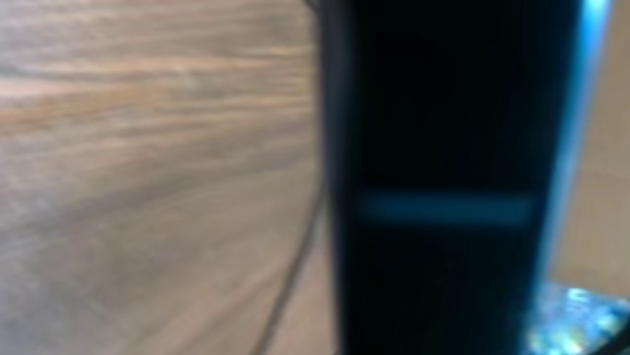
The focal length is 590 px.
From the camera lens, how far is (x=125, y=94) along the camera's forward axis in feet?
1.075

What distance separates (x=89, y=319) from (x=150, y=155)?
0.095 meters

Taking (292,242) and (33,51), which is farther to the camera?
(292,242)

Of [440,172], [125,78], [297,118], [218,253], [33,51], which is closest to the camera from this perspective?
[440,172]

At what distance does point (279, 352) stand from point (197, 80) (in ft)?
0.787

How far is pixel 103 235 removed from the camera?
1.094ft

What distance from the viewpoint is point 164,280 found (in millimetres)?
375

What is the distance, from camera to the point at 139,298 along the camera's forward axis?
14.23 inches

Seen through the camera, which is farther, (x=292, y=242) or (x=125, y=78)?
(x=292, y=242)

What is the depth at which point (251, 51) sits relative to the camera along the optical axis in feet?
1.302

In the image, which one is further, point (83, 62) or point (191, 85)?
point (191, 85)

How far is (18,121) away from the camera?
28.5 cm

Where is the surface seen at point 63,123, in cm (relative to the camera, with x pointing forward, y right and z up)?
(30.3, -12.2, 2.7)

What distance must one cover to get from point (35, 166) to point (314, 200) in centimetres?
23.6

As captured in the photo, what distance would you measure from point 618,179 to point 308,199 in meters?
0.645

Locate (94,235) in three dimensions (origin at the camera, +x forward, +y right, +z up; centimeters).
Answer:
(32.9, -11.6, -3.0)

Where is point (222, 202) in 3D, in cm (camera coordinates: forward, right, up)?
(40.4, -6.1, -1.6)

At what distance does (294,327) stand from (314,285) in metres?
0.038

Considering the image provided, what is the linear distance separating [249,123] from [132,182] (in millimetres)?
98

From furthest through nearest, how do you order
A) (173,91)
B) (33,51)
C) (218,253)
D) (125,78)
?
(218,253), (173,91), (125,78), (33,51)

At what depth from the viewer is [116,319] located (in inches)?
13.83

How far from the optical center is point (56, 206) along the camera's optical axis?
0.308 meters

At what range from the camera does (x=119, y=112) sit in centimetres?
32.7
